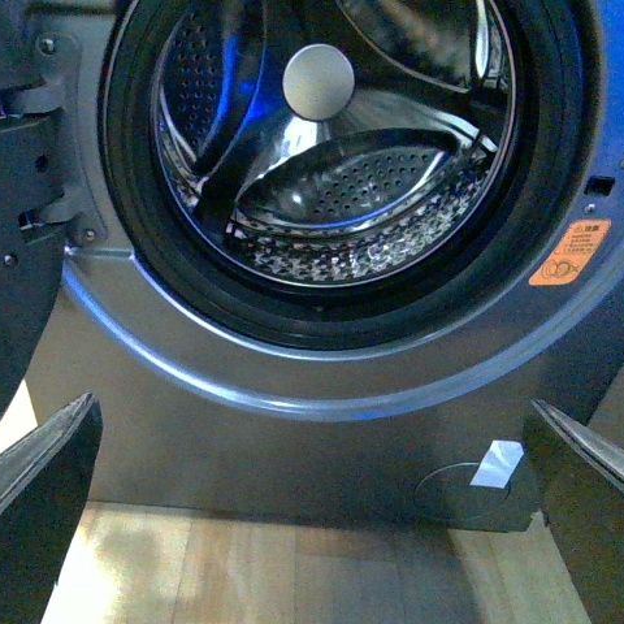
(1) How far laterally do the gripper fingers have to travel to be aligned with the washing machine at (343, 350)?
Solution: Right: 3 inches
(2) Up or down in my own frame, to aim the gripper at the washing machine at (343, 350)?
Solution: Down
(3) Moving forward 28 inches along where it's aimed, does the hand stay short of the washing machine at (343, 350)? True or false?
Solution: False
